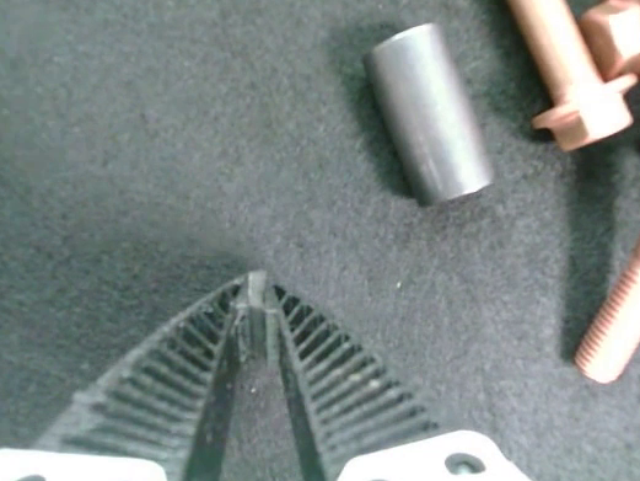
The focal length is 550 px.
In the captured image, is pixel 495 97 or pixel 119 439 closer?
pixel 119 439

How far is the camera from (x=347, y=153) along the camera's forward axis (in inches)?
4.64

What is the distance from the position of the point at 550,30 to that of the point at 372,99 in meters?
0.037

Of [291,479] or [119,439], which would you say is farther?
[291,479]

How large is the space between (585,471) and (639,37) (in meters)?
0.091

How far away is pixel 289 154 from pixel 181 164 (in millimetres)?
23

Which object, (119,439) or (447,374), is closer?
(119,439)

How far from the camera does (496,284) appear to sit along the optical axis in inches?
4.72

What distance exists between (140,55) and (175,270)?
46 millimetres

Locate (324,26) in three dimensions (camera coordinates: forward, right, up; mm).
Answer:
(116, 1, 45)

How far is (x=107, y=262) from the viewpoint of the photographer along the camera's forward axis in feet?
0.394

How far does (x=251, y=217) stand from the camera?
0.119 meters

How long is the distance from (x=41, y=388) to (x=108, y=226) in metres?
0.038

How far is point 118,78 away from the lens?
4.61 inches

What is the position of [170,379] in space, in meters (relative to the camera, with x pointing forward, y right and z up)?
(0.094, -0.025, -0.023)

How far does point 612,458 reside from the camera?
12.3 cm

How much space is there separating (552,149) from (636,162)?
0.060 ft

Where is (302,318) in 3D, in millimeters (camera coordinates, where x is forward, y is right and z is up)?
(109, -3, -15)

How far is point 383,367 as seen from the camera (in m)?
0.097

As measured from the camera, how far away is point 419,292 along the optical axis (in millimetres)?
120

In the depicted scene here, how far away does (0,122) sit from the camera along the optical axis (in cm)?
11.8
